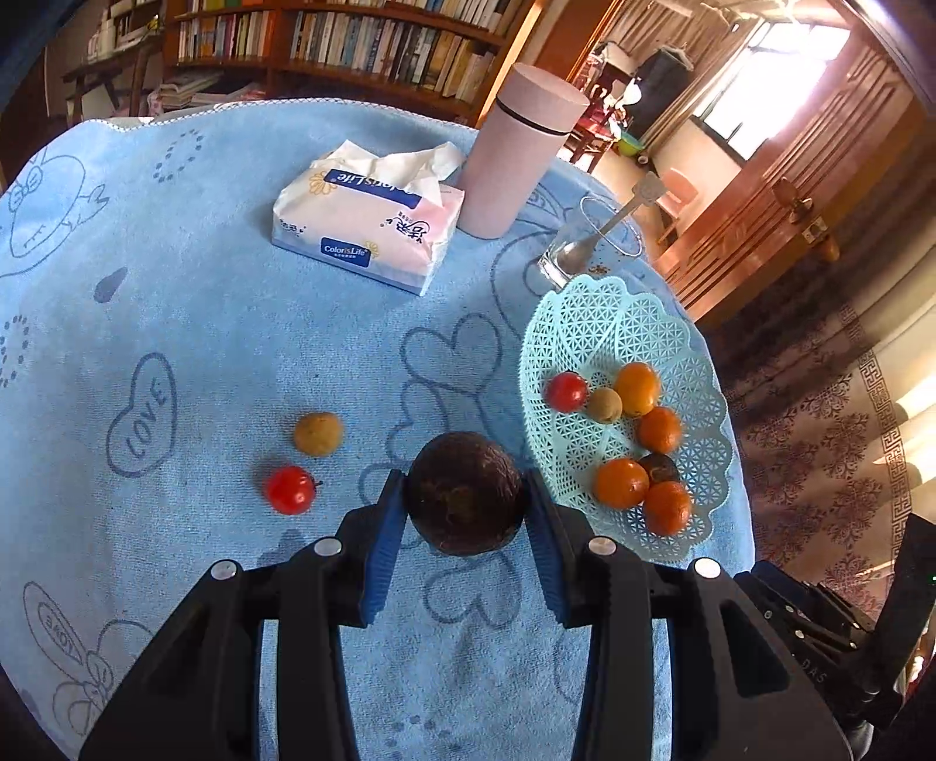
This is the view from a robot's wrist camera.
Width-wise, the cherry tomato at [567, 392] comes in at 3.1 cm.
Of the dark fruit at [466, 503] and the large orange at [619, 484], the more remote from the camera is the large orange.
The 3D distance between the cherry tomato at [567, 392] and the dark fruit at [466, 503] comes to 15.7 cm.
